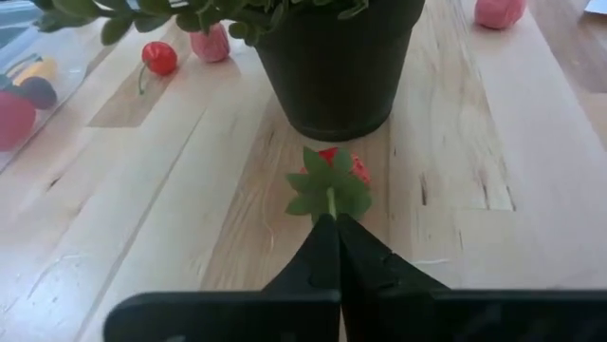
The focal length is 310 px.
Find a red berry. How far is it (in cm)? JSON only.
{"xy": [17, 110], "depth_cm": 20.5}
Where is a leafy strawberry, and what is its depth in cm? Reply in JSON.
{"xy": [334, 180], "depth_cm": 13.9}
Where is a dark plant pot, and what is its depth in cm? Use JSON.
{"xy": [332, 58], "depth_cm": 12.0}
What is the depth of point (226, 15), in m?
0.08
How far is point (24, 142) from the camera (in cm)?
21.4
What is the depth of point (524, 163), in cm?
14.4
